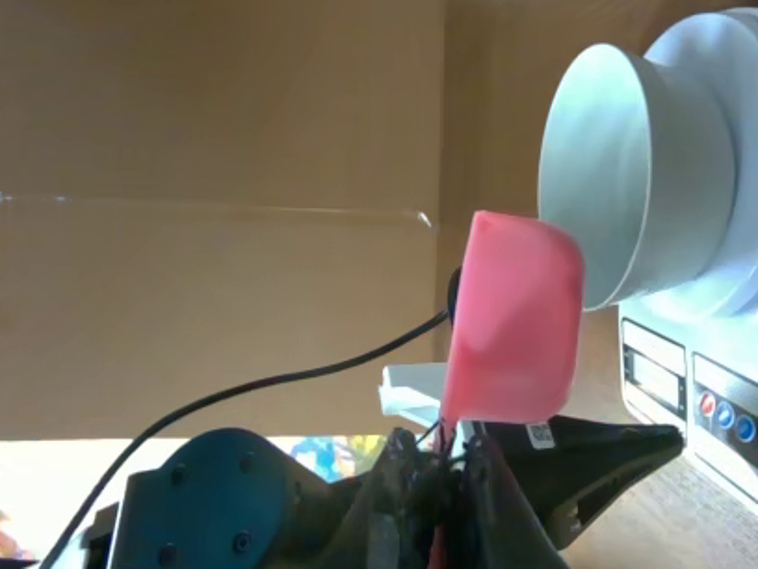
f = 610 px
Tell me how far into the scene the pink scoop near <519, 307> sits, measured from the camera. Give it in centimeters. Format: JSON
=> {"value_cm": 10.3}
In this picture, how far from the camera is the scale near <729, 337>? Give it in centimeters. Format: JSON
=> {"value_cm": 27.0}
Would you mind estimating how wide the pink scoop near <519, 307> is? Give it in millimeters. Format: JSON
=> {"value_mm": 21}
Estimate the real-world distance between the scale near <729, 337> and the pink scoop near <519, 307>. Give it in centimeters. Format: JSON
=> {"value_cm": 20.4}
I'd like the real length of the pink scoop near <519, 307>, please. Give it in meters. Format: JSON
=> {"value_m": 0.036}
